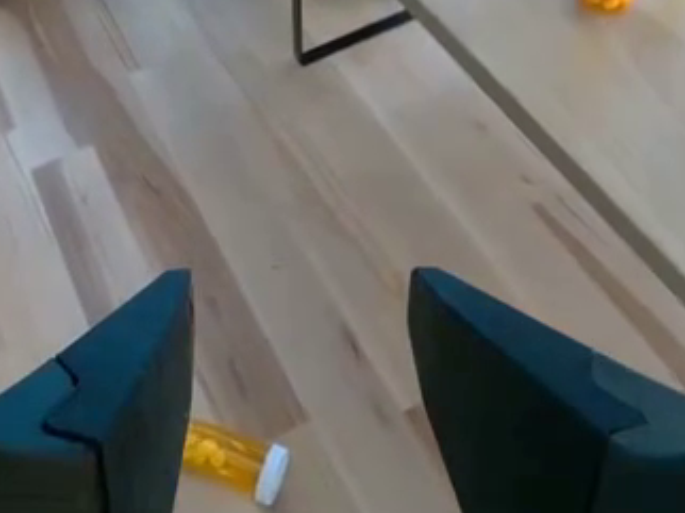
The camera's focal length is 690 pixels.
[request] how much to move the arm left or right and up or down so it lines up with the fallen orange bottle at pixel <232, 462>
Tell me briefly.
[reply] Jog 18 mm left and 199 mm down.
[request] Would a 400 mm advance of the TCP along its approach vector fall short of the fallen orange bottle at pixel <232, 462>?
[reply] No.
